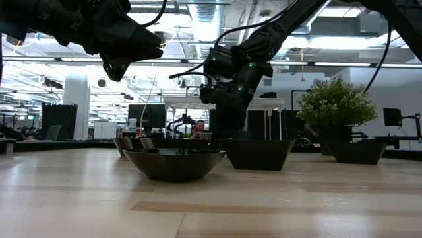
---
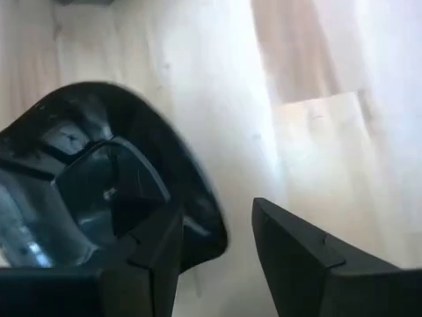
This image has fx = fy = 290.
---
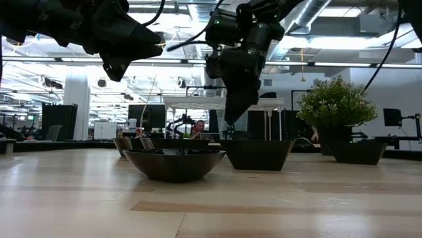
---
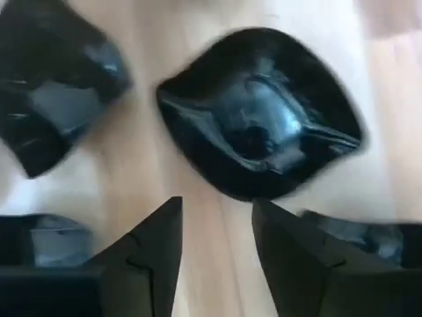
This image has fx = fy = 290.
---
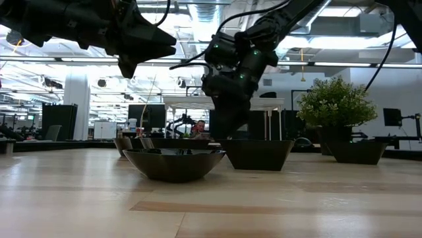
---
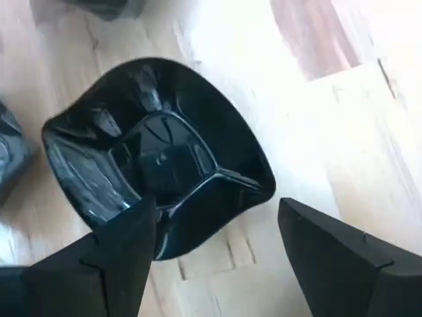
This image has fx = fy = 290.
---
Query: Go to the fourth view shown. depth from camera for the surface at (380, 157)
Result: 0.169 metres.
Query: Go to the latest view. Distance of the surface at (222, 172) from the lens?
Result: 0.123 metres.
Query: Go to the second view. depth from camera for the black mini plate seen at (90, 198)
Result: 0.114 metres.
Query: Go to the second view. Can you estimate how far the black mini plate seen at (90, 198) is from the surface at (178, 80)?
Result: 0.066 metres.
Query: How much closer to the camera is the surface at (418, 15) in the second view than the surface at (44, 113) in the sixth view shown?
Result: 0.030 metres.
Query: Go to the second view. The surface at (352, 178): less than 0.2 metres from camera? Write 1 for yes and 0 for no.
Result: 1
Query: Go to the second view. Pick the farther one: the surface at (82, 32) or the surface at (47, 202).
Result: The surface at (82, 32).
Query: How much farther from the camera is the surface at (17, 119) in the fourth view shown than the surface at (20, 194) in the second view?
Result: 0.042 metres.
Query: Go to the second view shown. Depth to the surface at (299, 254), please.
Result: 0.071 metres.
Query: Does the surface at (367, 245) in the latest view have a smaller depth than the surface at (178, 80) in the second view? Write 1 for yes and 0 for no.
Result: 1
